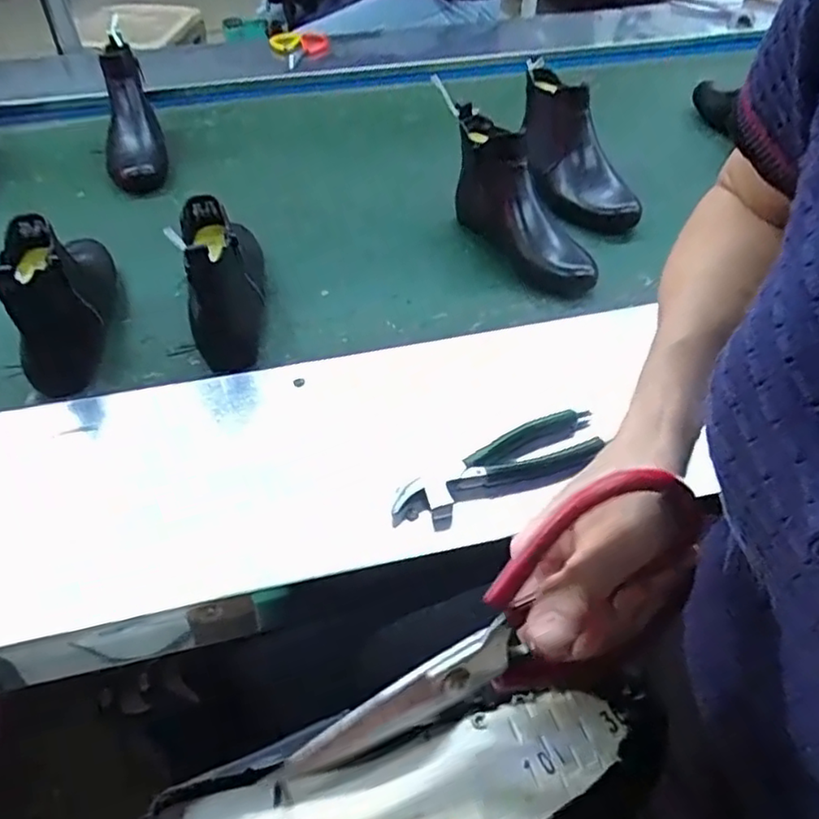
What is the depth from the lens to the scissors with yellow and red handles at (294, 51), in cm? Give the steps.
Edges: (269, 46), (329, 46)
Actual size across the line of sight ~ 11.3 cm
Size in pixels = 329 - 269 = 60 px
Focal length ~ 640 px
Distance from the camera = focal length * actual size / size in pixels = 640 * 11.3 / 60 = 120.5 cm
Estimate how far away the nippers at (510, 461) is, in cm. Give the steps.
Edges: (391, 519), (600, 436)
Actual size across the line of sight ~ 18.1 cm
Size in pixels = sqrt((600 - 391)**2 + (519 - 436)**2) = 225 px
Distance from the camera = focal length * actual size / size in pixels = 640 * 18.1 / 225 = 51.5 cm
